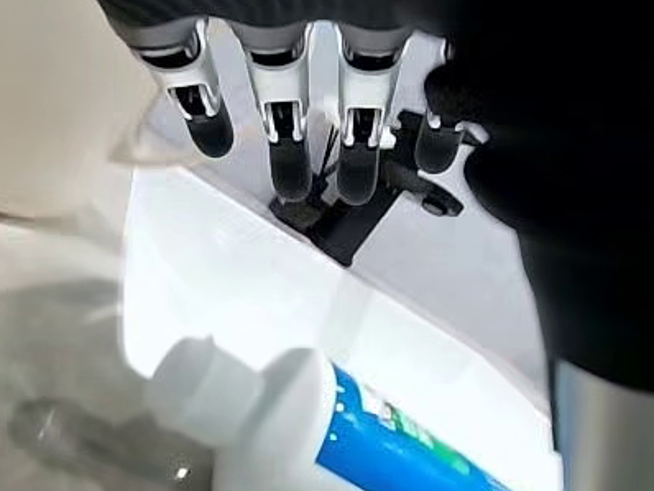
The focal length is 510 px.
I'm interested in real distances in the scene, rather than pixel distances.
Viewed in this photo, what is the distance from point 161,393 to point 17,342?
0.052 m

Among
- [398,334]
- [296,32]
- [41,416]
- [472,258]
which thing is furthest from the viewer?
[472,258]

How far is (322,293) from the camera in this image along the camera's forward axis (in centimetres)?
50.2

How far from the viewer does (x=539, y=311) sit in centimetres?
6.7

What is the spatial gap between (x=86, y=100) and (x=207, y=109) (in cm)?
9.0

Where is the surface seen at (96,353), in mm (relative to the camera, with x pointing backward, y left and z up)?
(-181, 81, -38)

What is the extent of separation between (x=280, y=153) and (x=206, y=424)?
0.305ft

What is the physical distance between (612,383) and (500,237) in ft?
2.139

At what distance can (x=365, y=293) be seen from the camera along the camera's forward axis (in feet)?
1.808

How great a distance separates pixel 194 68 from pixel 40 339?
106 mm

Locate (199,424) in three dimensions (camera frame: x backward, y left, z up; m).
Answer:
(-0.153, 0.038, -0.054)

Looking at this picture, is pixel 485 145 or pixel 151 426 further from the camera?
pixel 151 426

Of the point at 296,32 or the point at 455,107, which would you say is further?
the point at 296,32

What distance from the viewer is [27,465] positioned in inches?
5.31

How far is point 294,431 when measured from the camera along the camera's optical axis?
5.88 inches

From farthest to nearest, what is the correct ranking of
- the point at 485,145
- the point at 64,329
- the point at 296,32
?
the point at 64,329 > the point at 296,32 > the point at 485,145

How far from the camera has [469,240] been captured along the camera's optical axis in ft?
2.187

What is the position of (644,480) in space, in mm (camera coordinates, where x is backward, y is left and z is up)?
(-65, -41, -30)

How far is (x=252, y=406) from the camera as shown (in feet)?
0.511

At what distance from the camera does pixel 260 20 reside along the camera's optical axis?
0.085 m

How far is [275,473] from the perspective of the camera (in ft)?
0.479
